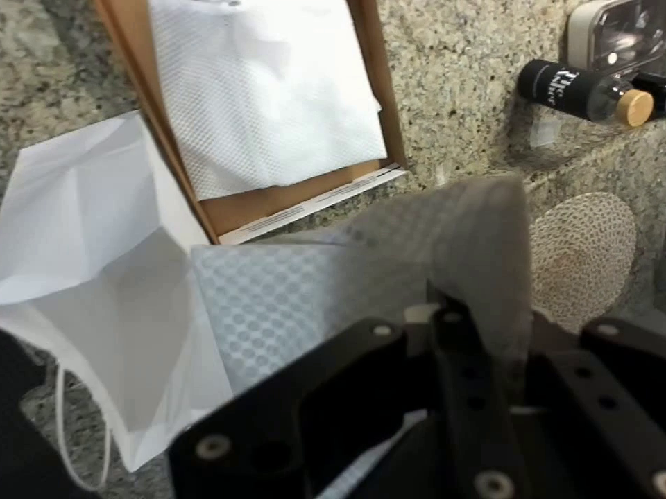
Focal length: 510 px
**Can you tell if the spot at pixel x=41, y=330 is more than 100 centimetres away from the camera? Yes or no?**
no

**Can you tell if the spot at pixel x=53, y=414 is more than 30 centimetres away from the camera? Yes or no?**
yes

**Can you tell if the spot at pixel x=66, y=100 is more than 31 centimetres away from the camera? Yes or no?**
yes

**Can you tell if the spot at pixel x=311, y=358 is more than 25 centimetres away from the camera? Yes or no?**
no

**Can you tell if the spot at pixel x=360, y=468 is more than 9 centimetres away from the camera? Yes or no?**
yes

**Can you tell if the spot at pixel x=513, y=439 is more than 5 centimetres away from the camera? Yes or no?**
yes

